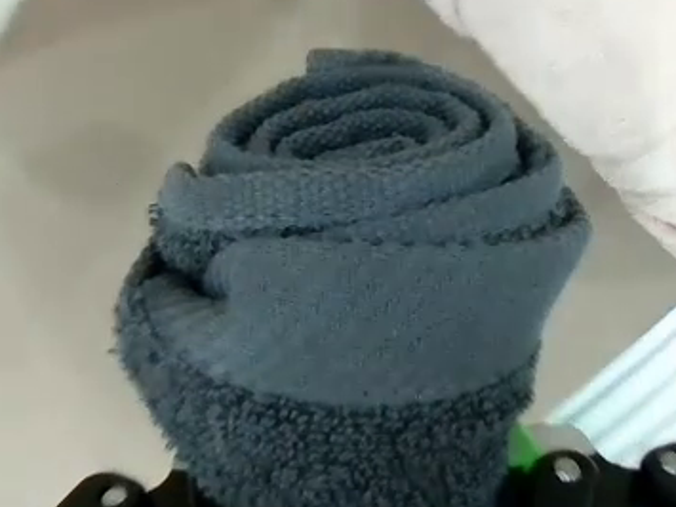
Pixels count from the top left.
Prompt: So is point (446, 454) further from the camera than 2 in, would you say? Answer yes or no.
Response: Yes

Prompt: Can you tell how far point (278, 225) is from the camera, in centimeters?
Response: 8.6

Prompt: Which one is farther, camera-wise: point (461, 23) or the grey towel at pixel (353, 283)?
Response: point (461, 23)

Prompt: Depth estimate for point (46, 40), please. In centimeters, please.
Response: 27.4

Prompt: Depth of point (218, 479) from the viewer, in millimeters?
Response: 93

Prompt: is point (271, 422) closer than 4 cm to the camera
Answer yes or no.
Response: No

